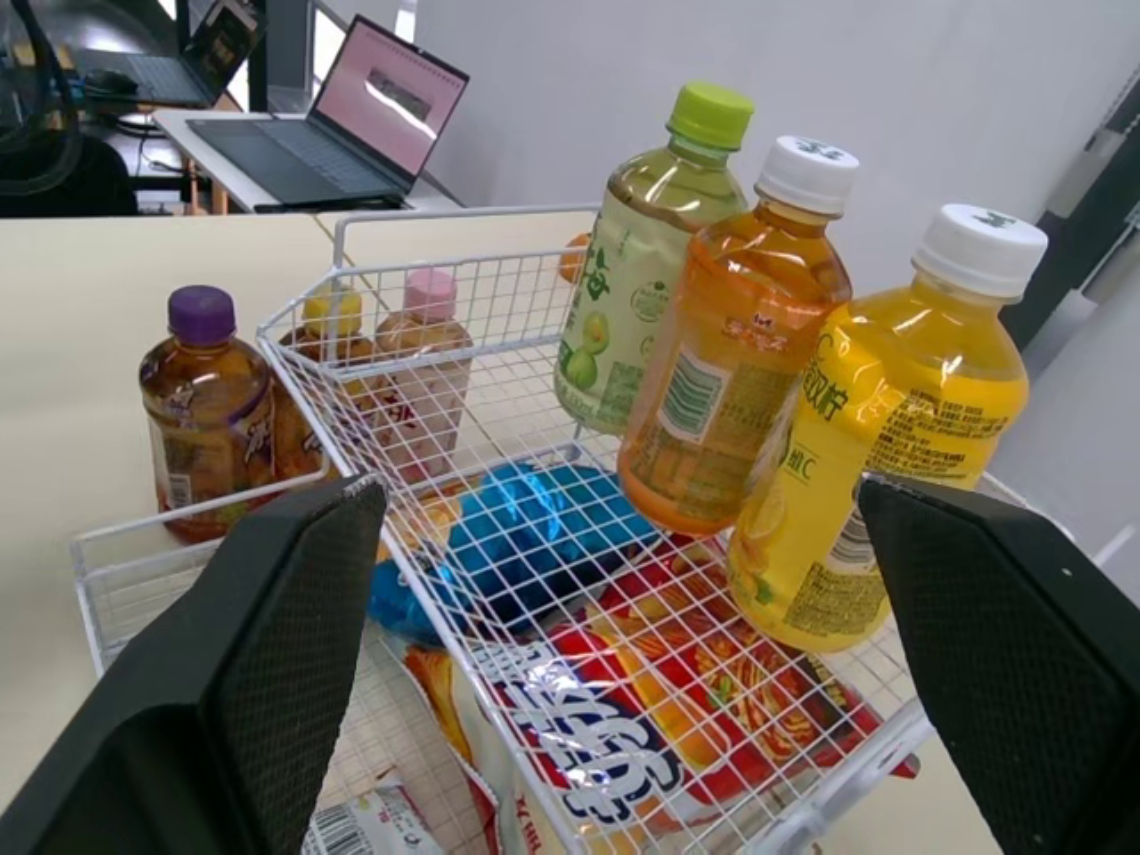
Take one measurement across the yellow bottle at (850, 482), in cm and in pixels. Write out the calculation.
Physical span ≈ 15.5 cm
Opposite edges: (760, 629), (1014, 219)
Span in pixels = √((1014 - 760)² + (629 - 219)²) = 482 px
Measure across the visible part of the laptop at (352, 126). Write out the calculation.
Physical span ≈ 34.1 cm
Opposite edges: (259, 184), (450, 66)
Span in pixels = √((450 - 259)² + (184 - 66)²) = 225 px
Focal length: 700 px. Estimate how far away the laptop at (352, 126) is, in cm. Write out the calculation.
Distance = focal length · physical span / span in pixels = 700 · 34.1 / 225 = 106.1 cm
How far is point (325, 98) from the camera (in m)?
1.18
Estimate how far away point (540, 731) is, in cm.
27.2
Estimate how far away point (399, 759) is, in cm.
32.3
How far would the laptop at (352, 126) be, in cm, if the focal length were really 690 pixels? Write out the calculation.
Distance = focal length · physical span / span in pixels = 690 · 34.1 / 225 = 104.6 cm
